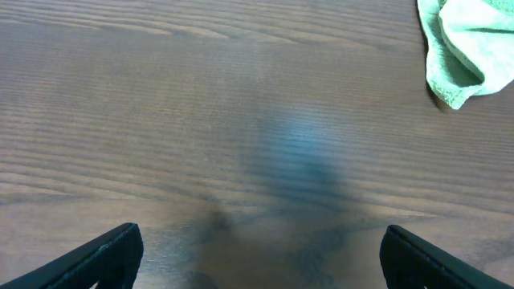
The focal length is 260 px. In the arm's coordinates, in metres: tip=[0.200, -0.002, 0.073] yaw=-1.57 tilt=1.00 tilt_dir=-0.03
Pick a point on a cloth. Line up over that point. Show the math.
Cloth: at (468, 25)
Spot straight below the gripper: (249, 264)
Error right in the picture ≈ 0.245 m
Error up in the picture ≈ 0.256 m
Picture right, in the arm's axes = (cos(yaw), sin(yaw)) = (cos(-1.57), sin(-1.57)) = (0.001, -1.000)
Picture up, in the arm's axes = (-sin(yaw), cos(yaw)) = (1.000, 0.001)
Move = error right * picture right + error up * picture up = 0.245 * (0.001, -1.000) + 0.256 * (1.000, 0.001) = (0.256, -0.245) m
Goal = tip + move = (0.200, -0.002) + (0.256, -0.245) = (0.456, -0.247) m
Distance to move = sqrt(0.256^2 + (-0.245)^2) = 0.354 m
Lined up already (within 0.02 m)? 0.354 >= 0.02, so no
